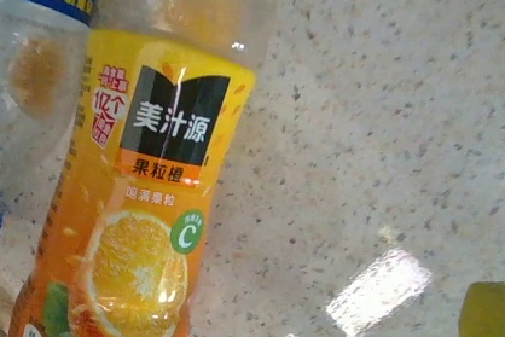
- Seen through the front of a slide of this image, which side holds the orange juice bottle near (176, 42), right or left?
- left
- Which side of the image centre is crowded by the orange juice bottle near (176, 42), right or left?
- left
